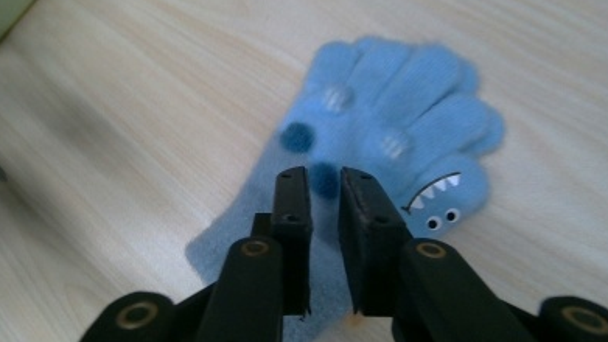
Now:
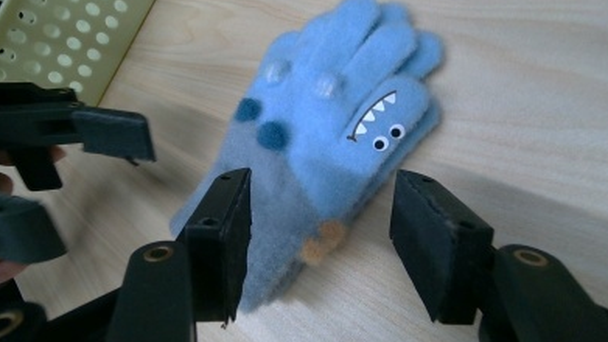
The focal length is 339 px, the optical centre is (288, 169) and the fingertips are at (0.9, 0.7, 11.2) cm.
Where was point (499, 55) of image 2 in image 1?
[547, 154]
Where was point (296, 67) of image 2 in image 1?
[360, 102]
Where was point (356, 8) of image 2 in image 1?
[441, 64]
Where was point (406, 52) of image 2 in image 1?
[477, 135]
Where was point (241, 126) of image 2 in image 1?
[290, 157]
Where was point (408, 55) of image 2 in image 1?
[477, 138]
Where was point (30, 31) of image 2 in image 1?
out of view
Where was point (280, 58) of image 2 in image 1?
[340, 80]
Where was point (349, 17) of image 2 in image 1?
[430, 72]
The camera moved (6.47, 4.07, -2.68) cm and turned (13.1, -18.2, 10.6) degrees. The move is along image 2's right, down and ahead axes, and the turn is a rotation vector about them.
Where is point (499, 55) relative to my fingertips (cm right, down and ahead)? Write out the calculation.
Match in image 1: (547, 154)
Lens distortion: small
With the camera's turn undone = (547, 154) rotated by (-13.1, 18.2, -10.6) degrees = (778, 162)
Parallax in x = 778 - 499 = 279 px
Pixels from centre = 778 - 288 = 490 px
Depth = (focal length * move right - pixels from centre * move ahead) / parallax = (339 * 6.47 - 490 * (-2.68)) / 279 = (2193.33 - (-1313.2)) / 279 = 3506.53 / 279 = 12.6 cm
Right of the camera ≈ 8.0 cm
Down from the camera ≈ -4.3 cm
From the fingertips = (right, down, depth) - fingertips = (8.0, -4.3, 12.6) - (0.9, 0.7, 11.2) = (7.1, -5.0, 1.4) cm
Between the fingers? no
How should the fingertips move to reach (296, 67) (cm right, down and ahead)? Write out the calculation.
Match in image 1: (360, 102)
Lens distortion: small
With the camera's turn undone = (360, 102) rotated by (-13.1, 18.2, -10.6) degrees = (473, 153)
Parallax in x = 473 - 296 = 177 px
Pixels from centre = 473 - 288 = 185 px
Depth = (focal length * move right - pixels from centre * move ahead) / parallax = (339 * 6.47 - 185 * (-2.68)) / 177 = (2193.33 - (-495.8)) / 177 = 2689.13 / 177 = 15.2 cm
Right of the camera = (x - centre x) * depth / focal length = (296 - 288) * 15.2 / 339 = 0.4 cm
Down from the camera = (y - centre y) * depth / focal length = (67 - 169) * 15.2 / 339 = -4.6 cm
From the fingertips = (right, down, depth) - fingertips = (0.4, -4.6, 15.2) - (0.9, 0.7, 11.2) = (-0.5, -5.3, 4.0) cm
Between the fingers? no
